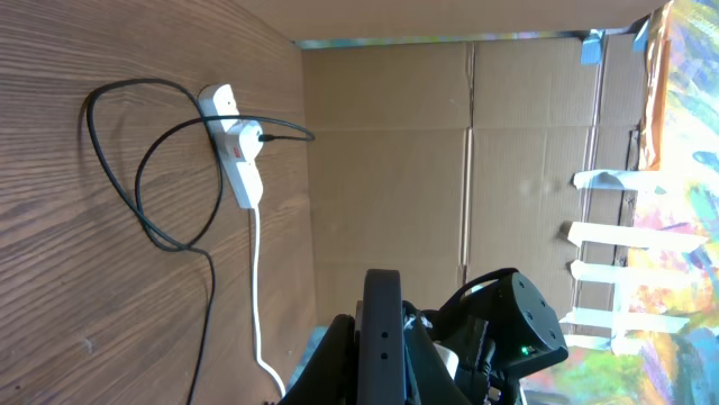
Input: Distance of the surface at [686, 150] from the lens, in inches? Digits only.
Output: 35.2
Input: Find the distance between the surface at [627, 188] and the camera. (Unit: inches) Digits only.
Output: 36.6
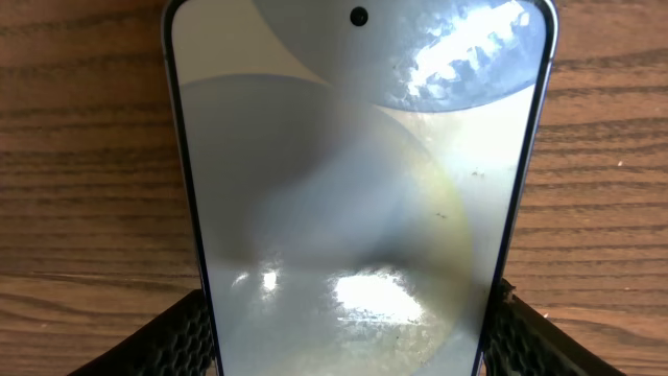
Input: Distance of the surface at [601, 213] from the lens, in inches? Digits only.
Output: 4.1
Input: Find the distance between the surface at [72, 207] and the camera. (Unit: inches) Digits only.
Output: 3.8
